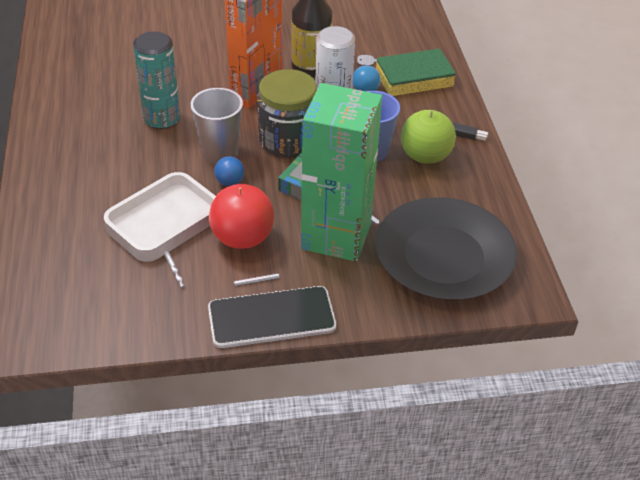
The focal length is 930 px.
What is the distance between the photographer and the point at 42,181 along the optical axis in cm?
125.5

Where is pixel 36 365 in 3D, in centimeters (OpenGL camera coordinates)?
(-31.8, -14.1, -104.4)

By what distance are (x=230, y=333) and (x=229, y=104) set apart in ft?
1.170

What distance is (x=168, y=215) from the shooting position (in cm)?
121.1

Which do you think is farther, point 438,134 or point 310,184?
point 438,134

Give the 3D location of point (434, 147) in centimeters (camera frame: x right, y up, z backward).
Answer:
(15.4, 12.4, -125.4)

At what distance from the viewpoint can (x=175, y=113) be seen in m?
1.329

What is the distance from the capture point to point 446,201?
1.221 metres

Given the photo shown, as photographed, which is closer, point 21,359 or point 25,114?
point 21,359

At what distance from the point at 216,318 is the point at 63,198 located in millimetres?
301

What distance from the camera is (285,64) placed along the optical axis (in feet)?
4.777

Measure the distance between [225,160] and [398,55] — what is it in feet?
1.195

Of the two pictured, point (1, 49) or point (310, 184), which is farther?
point (1, 49)

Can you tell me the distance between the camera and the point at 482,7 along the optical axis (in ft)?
10.628

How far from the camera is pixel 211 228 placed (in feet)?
3.791

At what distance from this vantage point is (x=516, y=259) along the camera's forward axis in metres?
1.149

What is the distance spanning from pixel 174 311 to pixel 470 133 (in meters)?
0.507
